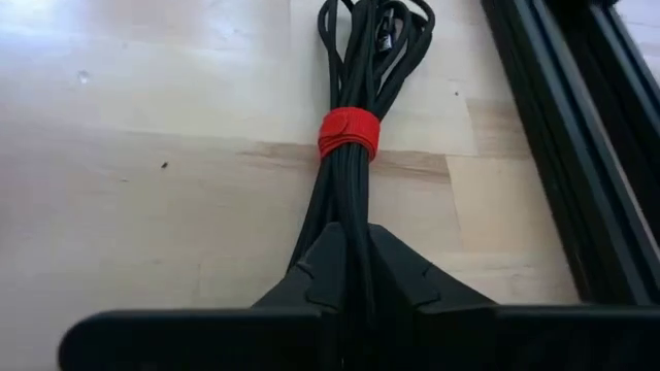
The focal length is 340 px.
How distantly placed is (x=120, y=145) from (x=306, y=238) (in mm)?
74

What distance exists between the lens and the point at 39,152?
111 millimetres

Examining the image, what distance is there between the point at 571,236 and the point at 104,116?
0.190 m

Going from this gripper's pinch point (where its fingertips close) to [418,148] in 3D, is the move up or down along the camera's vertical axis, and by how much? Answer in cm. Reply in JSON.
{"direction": "up", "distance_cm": 3.3}

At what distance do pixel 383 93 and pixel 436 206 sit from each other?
0.051 metres

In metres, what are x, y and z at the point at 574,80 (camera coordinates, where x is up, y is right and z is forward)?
(0.049, 0.118, 0.159)

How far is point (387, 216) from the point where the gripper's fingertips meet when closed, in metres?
0.025

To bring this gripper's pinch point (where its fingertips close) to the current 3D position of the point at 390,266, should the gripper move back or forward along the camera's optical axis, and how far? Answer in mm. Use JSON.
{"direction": "back", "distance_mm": 33}

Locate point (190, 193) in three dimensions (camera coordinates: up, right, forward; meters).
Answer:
(-0.004, -0.048, 0.117)

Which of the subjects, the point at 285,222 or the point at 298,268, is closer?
the point at 298,268

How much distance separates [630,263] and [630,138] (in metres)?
0.081

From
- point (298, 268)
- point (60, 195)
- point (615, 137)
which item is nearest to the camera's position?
point (298, 268)

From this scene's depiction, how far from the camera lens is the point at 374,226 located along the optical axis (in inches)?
4.08

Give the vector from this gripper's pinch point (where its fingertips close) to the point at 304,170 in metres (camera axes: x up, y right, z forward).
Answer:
(0.023, -0.020, 0.019)

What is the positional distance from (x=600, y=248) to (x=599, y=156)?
4.1 centimetres

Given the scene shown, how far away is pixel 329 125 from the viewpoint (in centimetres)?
11.8

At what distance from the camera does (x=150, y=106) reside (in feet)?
0.415

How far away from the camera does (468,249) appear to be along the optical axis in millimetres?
133

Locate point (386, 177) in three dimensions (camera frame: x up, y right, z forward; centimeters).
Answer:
(0.2, 2.3, 13.7)

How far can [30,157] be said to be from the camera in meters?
0.110

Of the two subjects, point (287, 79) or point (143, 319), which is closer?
point (143, 319)

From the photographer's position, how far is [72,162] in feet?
0.367

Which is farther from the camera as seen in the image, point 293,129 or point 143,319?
point 293,129

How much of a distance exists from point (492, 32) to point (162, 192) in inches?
7.66

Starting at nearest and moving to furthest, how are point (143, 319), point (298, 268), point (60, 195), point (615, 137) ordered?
point (143, 319)
point (298, 268)
point (60, 195)
point (615, 137)

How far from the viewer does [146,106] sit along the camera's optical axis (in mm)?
126

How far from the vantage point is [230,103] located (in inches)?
5.33
